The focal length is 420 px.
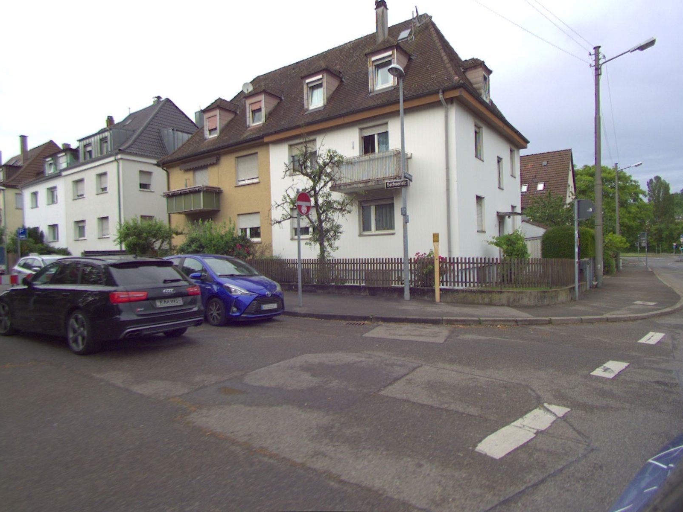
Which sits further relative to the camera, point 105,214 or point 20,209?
point 20,209

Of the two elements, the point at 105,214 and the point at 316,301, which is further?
the point at 105,214

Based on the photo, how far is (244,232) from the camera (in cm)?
2189

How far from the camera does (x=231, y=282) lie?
29.2 feet

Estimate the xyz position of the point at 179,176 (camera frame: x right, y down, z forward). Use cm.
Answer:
(-939, -442, 2415)

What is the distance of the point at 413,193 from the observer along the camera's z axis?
52.6ft

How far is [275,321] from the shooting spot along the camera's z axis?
9.46 meters

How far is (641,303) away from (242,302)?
11037 millimetres

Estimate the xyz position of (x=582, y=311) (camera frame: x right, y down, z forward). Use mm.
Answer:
(5569, 1238, 10128)

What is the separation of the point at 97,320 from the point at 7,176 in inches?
1927

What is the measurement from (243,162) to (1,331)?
14868 mm

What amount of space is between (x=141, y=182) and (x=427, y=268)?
24.4 meters

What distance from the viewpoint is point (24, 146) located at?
45.4 meters

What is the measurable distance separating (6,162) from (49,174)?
24217 millimetres

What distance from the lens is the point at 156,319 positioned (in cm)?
622

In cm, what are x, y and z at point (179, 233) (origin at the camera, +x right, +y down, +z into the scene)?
(-801, -106, 2058)

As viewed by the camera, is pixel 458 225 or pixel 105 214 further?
pixel 105 214

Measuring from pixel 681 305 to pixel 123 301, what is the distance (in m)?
13.9

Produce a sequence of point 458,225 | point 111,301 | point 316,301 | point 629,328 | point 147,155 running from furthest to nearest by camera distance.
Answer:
point 147,155
point 458,225
point 316,301
point 629,328
point 111,301

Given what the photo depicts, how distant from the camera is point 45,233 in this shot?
114 ft

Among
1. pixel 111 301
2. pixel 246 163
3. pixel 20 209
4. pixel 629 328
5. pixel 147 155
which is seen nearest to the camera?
pixel 111 301

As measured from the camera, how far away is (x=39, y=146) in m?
47.3

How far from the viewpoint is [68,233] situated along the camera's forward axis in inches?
1267
